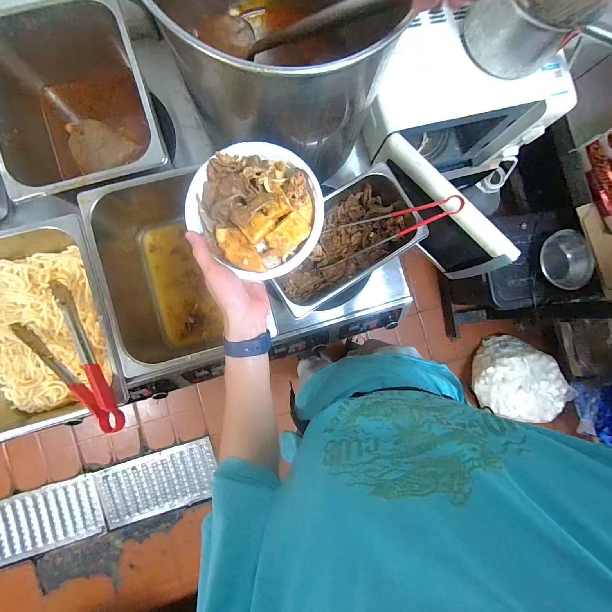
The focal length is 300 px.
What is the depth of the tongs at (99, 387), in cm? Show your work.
Edges: (20, 323), (119, 431)
Physical size ≈ 24.3 cm
Size in pixels = √((119 - 20)² + (431 - 323)²) = 147 px
Distance = focal length · physical size / size in pixels = 300 · 24.3 / 147 = 49.6 cm
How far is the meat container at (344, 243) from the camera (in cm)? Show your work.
Edges: (274, 290), (406, 195)
Physical size ≈ 33.4 cm
Size in pixels = √((406 - 274)² + (290 - 195)²) = 163 px
Distance = focal length · physical size / size in pixels = 300 · 33.4 / 163 = 61.5 cm
